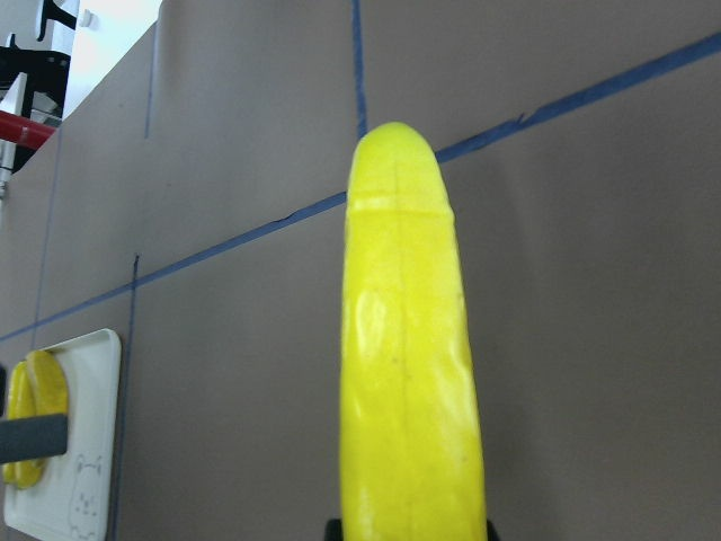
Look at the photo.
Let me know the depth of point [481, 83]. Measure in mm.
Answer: 341 mm.
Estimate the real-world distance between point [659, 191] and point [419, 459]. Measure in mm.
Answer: 205 mm.
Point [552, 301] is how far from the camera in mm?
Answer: 283 mm.
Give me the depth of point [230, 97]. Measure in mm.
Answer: 572 mm.
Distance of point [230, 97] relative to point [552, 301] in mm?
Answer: 433 mm.
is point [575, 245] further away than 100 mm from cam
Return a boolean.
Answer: True
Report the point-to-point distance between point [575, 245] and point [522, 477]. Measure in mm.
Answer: 127 mm.
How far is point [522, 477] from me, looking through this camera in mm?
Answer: 278 mm.
